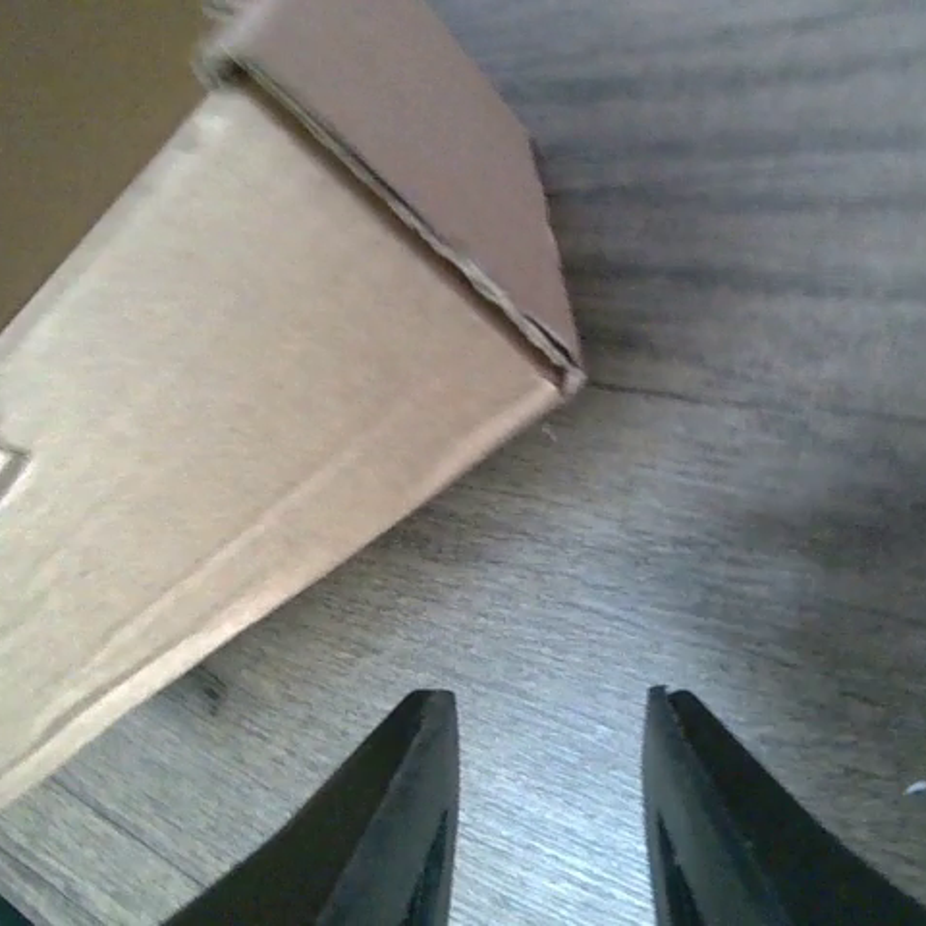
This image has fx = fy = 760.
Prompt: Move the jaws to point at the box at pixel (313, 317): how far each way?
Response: Translate 2.7 cm to the left and 5.1 cm up.

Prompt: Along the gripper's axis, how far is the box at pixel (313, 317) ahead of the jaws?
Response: Roughly 1.1 cm.

